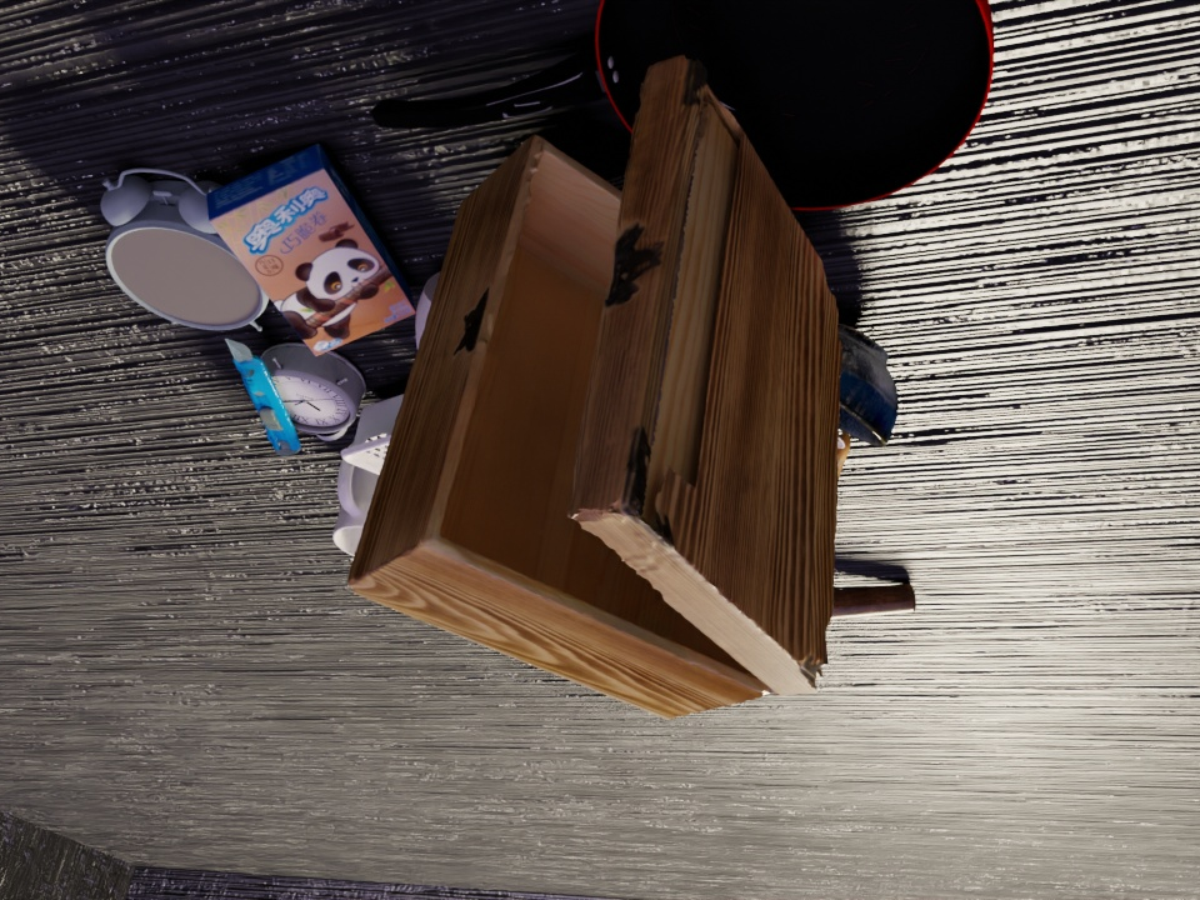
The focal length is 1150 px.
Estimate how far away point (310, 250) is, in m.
0.808
